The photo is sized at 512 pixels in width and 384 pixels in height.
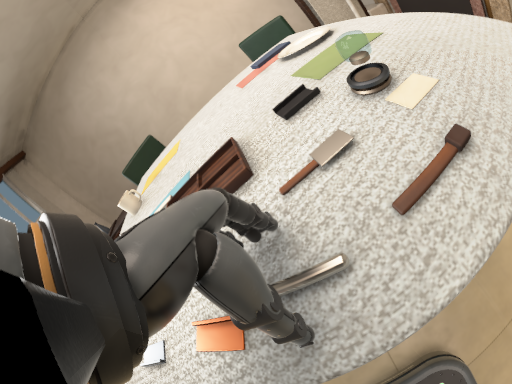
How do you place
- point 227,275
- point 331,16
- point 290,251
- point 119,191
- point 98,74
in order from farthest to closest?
point 119,191 → point 98,74 → point 331,16 → point 290,251 → point 227,275

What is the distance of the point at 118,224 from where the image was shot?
6.643ft

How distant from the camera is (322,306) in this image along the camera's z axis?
0.143m

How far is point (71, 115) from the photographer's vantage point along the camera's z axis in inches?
77.11

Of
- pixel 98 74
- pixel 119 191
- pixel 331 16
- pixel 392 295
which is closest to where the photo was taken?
pixel 392 295

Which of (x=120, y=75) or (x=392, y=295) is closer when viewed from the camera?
(x=392, y=295)

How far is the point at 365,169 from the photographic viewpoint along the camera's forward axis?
191 mm

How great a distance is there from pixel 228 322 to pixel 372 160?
23.5 cm

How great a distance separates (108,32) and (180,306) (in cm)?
325.1

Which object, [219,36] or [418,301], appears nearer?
[418,301]

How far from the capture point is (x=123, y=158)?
2.609m

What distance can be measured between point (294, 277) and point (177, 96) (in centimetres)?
282.8

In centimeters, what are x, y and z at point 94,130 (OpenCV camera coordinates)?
(-240.1, -91.4, 222.5)

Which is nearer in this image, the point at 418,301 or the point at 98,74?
the point at 418,301

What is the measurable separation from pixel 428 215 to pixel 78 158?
377.5 centimetres

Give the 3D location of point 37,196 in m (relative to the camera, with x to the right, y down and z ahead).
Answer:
(-3.449, 0.071, 1.827)

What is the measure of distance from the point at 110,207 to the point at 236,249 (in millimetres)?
3893

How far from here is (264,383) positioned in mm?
123

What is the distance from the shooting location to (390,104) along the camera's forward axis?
0.687 feet

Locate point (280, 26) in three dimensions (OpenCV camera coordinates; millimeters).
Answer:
(204, -1377, 1274)

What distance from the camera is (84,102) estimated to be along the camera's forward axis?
1951 mm

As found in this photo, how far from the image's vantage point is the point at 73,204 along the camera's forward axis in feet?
8.442

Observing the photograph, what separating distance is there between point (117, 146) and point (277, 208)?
3149 mm
